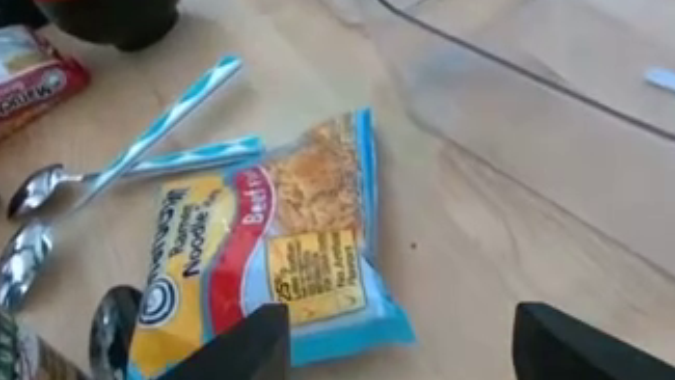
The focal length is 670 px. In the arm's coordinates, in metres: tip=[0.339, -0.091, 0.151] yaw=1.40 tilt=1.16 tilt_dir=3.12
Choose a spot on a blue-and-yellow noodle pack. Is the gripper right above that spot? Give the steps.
Blue-and-yellow noodle pack: pixel (271, 252)
Where the gripper would land: below the picture
Error right in the picture ≈ -0.072 m
Error up in the picture ≈ 0.115 m
Picture right, in the arm's axes = (cos(yaw), sin(yaw)) = (cos(1.40), sin(1.40)) = (0.170, 0.985)
Picture up, in the arm's axes = (-sin(yaw), cos(yaw)) = (-0.985, 0.170)
Move = error right × picture right + error up × picture up = -0.072 × (0.170, 0.985) + 0.115 × (-0.985, 0.170) = (-0.126, -0.051) m
Goal = tip + move = (0.339, -0.091) + (-0.126, -0.051) = (0.213, -0.142) m
Length of the move = √((-0.126)² + (-0.051)²) = 0.136 m
Lined up (within 0.02 m)? 0.136 ≥ 0.02, so no
